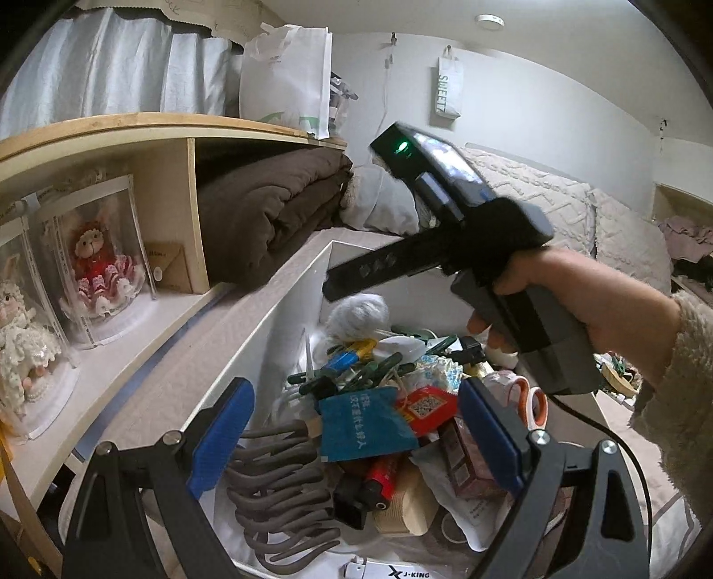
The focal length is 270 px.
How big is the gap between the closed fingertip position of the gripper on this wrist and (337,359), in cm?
13.7

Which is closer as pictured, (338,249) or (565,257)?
(565,257)

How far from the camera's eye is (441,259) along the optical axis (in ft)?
0.461

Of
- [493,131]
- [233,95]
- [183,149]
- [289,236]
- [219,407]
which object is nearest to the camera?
[219,407]

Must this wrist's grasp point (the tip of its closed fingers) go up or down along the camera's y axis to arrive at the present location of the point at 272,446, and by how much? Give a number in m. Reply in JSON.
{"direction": "down", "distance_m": 0.045}

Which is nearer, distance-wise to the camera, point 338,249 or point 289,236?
point 338,249

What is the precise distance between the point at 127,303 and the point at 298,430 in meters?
0.355

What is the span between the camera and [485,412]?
3.39 inches

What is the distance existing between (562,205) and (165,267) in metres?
1.137

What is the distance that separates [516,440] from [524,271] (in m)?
0.082

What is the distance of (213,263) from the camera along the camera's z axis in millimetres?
405

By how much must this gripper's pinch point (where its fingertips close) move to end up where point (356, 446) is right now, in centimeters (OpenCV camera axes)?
(0.2, 5.9, 3.7)

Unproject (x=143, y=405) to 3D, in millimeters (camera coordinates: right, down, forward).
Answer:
(-241, 113, 230)

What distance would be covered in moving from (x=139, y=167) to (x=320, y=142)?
656 mm

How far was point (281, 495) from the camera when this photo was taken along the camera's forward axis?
12.6 centimetres

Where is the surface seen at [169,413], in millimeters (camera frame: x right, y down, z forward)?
(-200, 116, 232)

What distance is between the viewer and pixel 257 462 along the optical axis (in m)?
0.128

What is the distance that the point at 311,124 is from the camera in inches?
26.29

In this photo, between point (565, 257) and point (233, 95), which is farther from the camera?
point (233, 95)

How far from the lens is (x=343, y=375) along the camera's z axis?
246 mm

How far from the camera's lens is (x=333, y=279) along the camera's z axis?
0.549 feet

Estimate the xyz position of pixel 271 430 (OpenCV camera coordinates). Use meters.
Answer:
(-0.048, 0.072, 0.144)

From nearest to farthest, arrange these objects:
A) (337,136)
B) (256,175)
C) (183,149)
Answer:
(183,149), (256,175), (337,136)

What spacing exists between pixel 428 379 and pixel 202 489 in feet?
0.728

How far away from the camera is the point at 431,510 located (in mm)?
141

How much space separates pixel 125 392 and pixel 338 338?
278 mm

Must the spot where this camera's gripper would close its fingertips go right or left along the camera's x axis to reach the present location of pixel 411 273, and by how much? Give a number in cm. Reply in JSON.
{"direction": "right", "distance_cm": 3.3}
